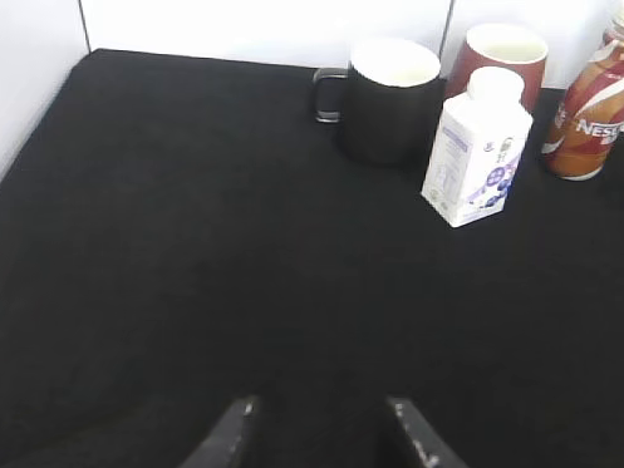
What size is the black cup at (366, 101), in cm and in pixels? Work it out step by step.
Actual size ≈ 12.1 cm
Edge pixels: (312, 101), (437, 101)
Apparent size = 437 − 312 = 125 px
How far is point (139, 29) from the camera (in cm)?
65.6
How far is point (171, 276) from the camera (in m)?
0.452
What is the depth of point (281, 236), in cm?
48.9
